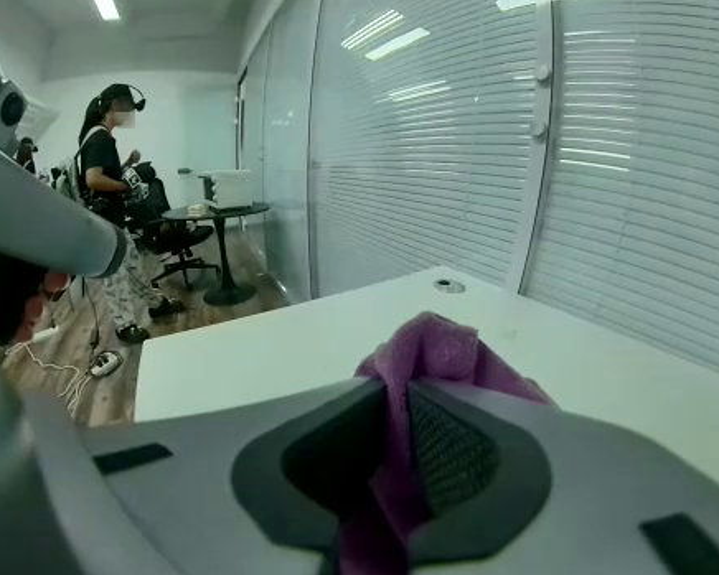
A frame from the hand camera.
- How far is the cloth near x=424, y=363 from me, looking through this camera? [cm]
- 11.2cm, roughly.
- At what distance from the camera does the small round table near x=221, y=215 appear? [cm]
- It's roughly 157.7cm from the lens.
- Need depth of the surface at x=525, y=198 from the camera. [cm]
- Maybe 39.4cm.
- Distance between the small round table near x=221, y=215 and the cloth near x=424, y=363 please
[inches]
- They're about 72.2in apart.
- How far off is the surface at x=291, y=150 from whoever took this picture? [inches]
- I'd estimate 55.4in.
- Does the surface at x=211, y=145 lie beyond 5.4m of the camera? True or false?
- False.
